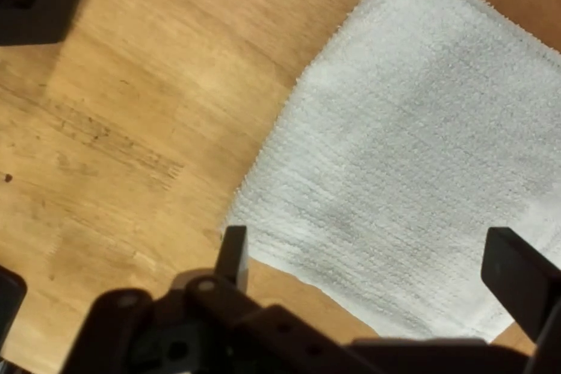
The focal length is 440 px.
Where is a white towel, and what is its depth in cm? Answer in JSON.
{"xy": [449, 135], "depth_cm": 26.0}
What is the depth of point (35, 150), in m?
0.298
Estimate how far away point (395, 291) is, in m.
0.303
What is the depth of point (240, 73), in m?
0.269
